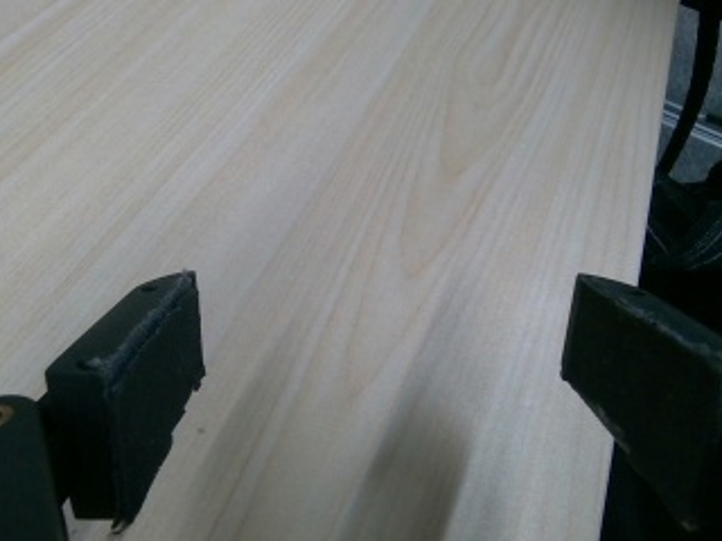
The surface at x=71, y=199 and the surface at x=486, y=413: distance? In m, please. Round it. 0.13
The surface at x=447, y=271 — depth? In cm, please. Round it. 15
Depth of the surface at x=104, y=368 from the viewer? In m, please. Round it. 0.06
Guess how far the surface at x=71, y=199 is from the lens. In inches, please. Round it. 6
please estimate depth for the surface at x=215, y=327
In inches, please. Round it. 5
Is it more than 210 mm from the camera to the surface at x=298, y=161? no
